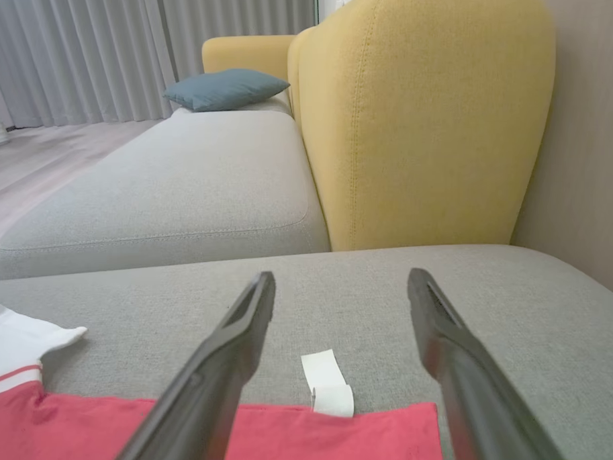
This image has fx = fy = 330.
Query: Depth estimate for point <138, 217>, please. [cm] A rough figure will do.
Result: 57 cm
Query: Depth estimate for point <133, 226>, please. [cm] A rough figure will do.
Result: 56 cm
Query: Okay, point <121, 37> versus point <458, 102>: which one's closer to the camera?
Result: Point <458, 102>
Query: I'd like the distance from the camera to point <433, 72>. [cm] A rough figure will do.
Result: 40 cm
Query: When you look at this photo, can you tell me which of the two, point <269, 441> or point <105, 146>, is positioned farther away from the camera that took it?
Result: Point <105, 146>
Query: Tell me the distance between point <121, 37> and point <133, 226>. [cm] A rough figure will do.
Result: 345 cm
